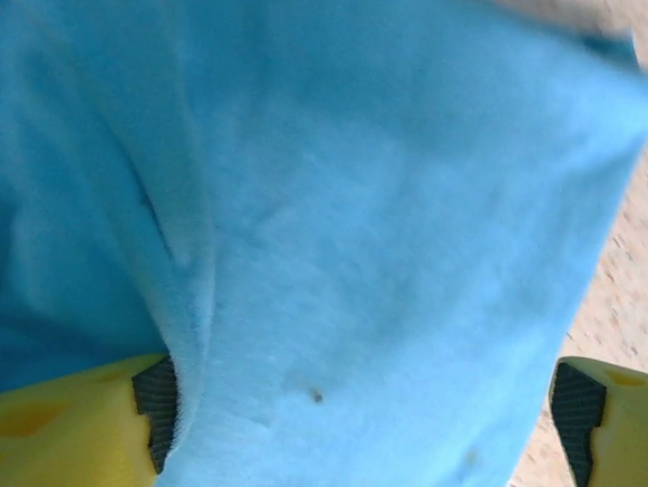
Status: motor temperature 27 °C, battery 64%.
Q1. What's the straight-line gap from fingertip to the blue cloth @ (368,197), in centimetres?
A1. About 6.3 cm

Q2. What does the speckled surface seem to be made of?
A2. It looks like a hard material such as stone or a speckled laminate, though it's hard to be sure.

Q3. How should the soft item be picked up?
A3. Pinch a fold and lift gently.

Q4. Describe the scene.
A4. A light blue cloth with folds on its left side fills most of the view, with a few small dark spots on it. Two yellow gripper fingers with dark ridged pads reach in from the lower corners. A pale, speckled surface shows along the right side.

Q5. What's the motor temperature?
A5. 27 °C

